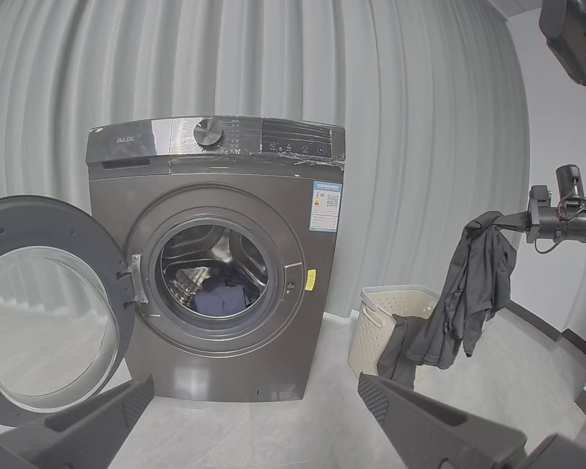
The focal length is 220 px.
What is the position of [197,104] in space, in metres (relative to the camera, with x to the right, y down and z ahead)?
(-0.382, -0.579, 0.823)

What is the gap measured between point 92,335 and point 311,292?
0.523 meters

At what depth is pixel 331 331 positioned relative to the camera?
111.9cm

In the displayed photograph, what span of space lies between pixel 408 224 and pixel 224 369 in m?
1.209

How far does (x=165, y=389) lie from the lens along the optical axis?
51.6 cm

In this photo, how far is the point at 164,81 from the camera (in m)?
0.780

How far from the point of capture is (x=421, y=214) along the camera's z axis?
3.975 feet

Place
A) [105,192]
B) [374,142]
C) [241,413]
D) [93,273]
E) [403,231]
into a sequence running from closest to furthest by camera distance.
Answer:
[93,273] < [105,192] < [241,413] < [374,142] < [403,231]

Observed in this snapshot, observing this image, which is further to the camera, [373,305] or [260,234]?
[373,305]

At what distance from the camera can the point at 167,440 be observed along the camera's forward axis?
38.9 cm

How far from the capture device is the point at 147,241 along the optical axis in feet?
1.440

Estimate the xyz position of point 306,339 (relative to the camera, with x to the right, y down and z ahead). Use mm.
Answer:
(46, 291, 571)

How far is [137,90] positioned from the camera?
29.36 inches

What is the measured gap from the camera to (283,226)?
49.7cm

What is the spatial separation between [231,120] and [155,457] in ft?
2.933

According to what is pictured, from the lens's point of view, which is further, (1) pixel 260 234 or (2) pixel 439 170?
(2) pixel 439 170

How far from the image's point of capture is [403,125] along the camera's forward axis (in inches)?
42.10

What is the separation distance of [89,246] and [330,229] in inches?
20.38

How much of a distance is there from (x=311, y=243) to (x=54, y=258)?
0.529 meters

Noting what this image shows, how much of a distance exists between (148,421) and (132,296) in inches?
17.85

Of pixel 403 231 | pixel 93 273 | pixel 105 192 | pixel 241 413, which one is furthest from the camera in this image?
pixel 403 231

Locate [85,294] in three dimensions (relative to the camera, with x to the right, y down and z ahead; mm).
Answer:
(-396, 103, 290)

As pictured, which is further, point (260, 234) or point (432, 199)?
point (432, 199)
